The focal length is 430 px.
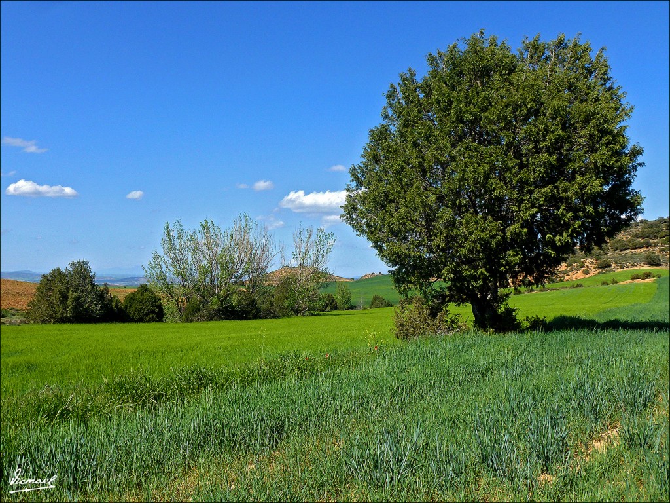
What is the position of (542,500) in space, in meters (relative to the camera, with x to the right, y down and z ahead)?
(1.81, 2.18, 3.79)

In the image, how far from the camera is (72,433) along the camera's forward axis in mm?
5387

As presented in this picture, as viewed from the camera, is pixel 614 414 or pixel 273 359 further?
pixel 273 359

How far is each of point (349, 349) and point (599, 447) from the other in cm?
950

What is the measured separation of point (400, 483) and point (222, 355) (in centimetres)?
1129

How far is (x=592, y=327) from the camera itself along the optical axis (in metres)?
17.8

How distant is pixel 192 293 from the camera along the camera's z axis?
39656 mm

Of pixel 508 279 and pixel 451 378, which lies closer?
pixel 451 378

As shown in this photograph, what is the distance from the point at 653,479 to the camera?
3.84 m

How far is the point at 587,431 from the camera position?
5.39 metres

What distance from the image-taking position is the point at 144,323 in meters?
33.4

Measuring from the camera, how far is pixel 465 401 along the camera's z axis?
6.55 m

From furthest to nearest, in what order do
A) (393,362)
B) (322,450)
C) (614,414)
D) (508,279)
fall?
(508,279), (393,362), (614,414), (322,450)

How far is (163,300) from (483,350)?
113 ft

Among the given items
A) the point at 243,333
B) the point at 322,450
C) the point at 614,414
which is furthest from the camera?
the point at 243,333

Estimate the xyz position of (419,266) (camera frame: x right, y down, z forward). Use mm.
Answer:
(2984, 542, 15289)

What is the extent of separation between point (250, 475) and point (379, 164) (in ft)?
45.5

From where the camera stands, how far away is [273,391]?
296 inches

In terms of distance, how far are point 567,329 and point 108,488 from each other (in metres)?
16.7

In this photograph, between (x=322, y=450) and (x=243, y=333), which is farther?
(x=243, y=333)

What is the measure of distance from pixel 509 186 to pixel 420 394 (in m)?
8.51

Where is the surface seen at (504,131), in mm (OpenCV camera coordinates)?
(5323, -3743, 13609)

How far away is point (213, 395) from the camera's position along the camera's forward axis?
7.52 metres
